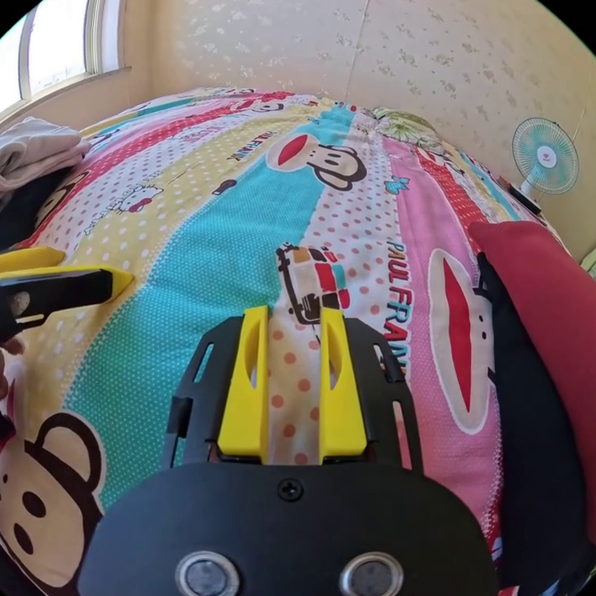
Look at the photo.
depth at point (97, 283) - 0.13 m.
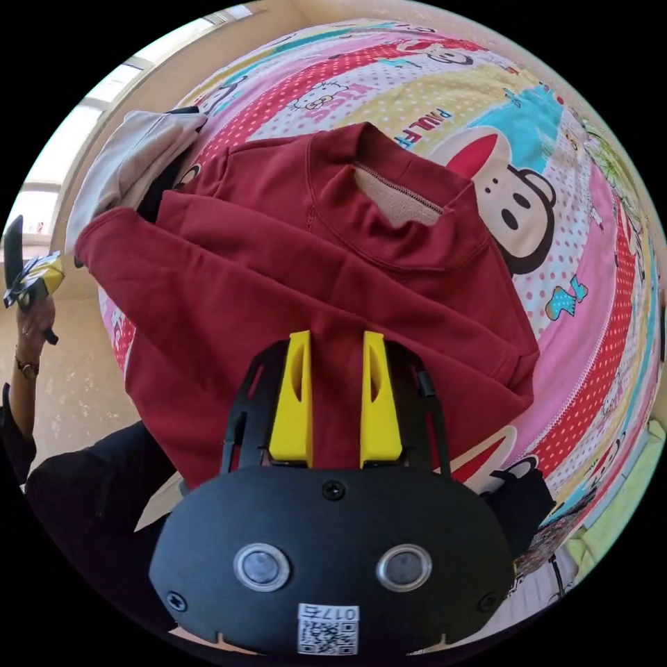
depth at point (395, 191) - 0.16 m.
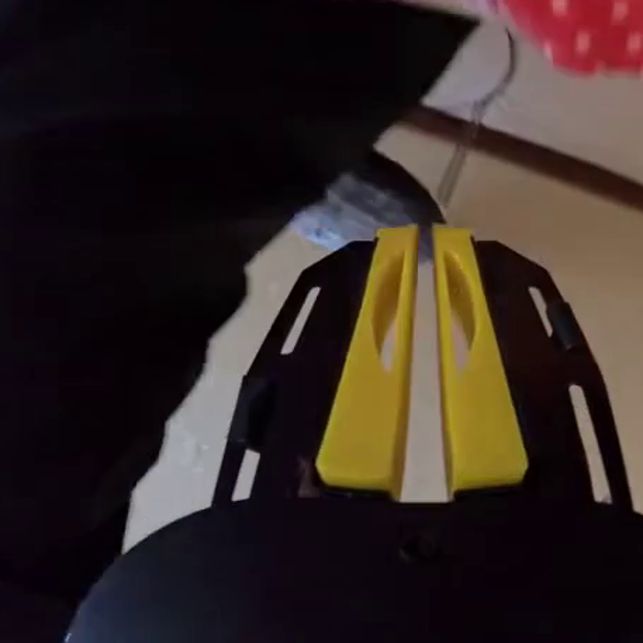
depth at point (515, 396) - 0.07 m.
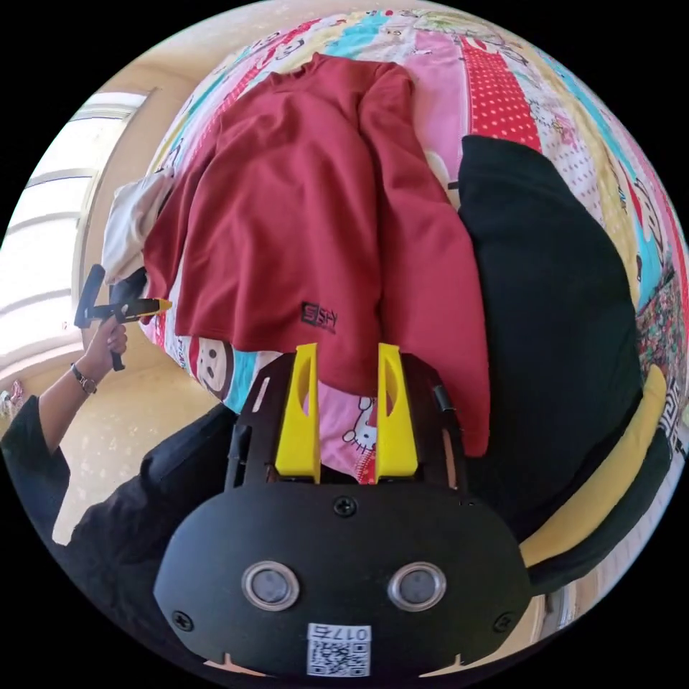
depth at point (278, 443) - 0.07 m.
